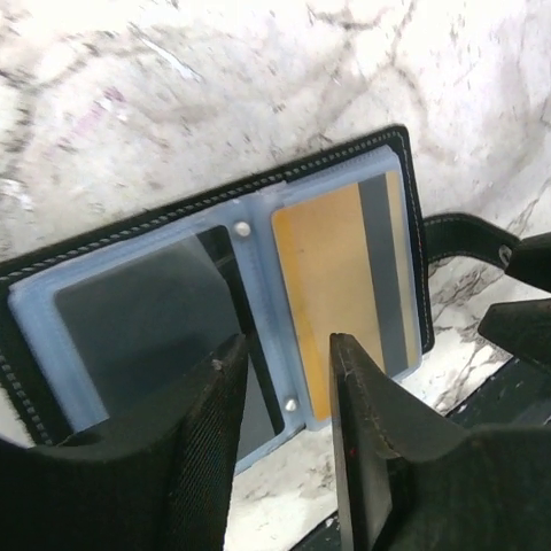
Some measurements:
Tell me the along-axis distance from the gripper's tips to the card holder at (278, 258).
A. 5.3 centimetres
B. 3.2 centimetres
B. 3.2 centimetres
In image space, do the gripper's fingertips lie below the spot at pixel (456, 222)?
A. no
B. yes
B. yes
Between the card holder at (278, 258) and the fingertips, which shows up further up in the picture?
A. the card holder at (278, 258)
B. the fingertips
A. the card holder at (278, 258)
